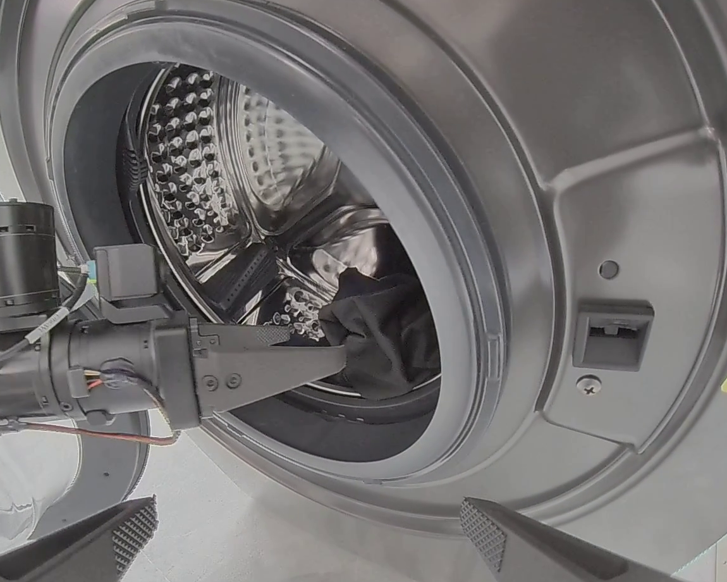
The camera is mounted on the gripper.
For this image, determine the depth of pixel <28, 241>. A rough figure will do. The camera is 11 cm from pixel <28, 241>.
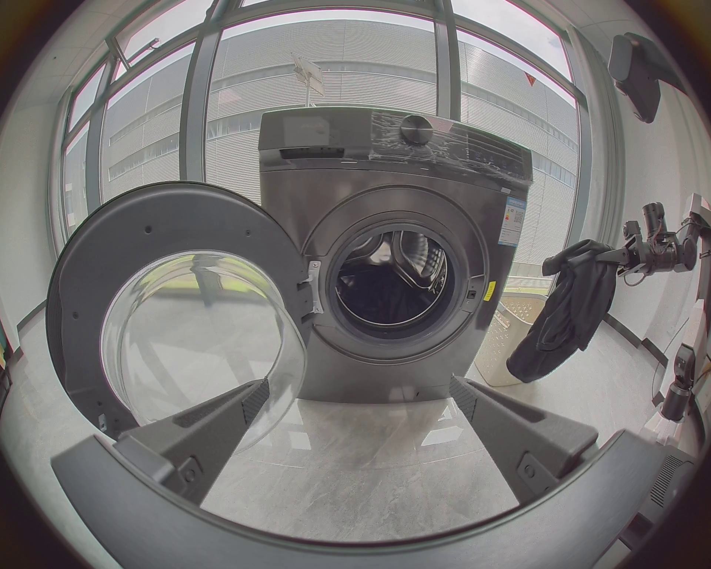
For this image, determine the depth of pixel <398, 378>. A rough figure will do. The camera is 55 cm from pixel <398, 378>.
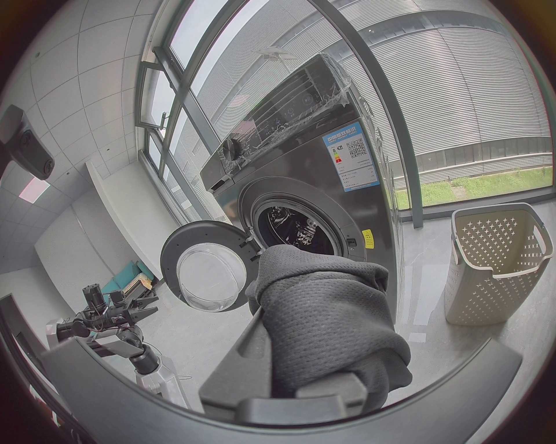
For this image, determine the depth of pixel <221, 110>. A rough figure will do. The camera is 120 cm from pixel <221, 110>.
